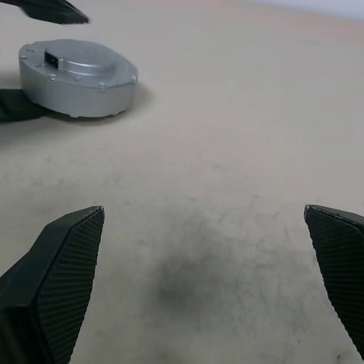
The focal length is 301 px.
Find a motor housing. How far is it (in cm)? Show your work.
Pixel: (79, 76)
Edge pixels: (20, 71), (136, 86)
Apparent size = √((136 − 20)² + (86 − 71)²) = 117 px
Physical size ≈ 8.5 cm
Depth = focal length × physical size ÷ apparent size = 301 × 8.5 ÷ 117 = 21.9 cm
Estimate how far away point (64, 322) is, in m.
0.069
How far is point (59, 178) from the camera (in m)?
0.185
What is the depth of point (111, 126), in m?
0.227
